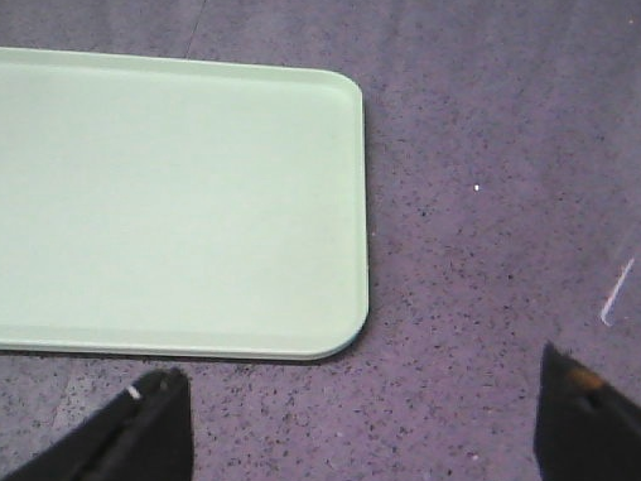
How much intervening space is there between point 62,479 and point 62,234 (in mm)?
316

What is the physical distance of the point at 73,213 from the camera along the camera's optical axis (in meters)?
0.382

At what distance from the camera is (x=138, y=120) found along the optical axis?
1.469ft

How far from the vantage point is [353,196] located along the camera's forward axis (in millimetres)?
406

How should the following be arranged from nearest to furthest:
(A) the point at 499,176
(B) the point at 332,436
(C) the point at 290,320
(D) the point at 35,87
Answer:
1. (B) the point at 332,436
2. (C) the point at 290,320
3. (A) the point at 499,176
4. (D) the point at 35,87

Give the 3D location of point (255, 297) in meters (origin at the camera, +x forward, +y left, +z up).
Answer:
(0.346, 0.036, -0.031)

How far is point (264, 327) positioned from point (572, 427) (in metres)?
0.245

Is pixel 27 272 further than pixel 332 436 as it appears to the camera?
Yes

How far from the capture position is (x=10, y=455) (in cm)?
28.3

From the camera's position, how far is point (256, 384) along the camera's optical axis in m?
0.311

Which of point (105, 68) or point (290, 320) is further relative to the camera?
point (105, 68)

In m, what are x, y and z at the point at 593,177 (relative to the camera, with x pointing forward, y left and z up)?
(0.436, -0.194, 0.045)

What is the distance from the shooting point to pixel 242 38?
0.543m

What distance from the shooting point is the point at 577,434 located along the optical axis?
0.313ft

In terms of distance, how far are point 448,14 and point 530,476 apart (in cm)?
45.0

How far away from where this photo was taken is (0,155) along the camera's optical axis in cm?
41.5

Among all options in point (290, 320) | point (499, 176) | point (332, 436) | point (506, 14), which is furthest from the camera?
point (506, 14)

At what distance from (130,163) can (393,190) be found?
0.572ft

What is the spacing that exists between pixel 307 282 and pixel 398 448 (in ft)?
0.350

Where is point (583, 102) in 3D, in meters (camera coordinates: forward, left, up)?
(0.501, -0.215, 0.112)

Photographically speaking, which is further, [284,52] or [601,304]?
[284,52]

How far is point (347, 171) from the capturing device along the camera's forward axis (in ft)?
1.392

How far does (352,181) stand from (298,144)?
0.172 ft
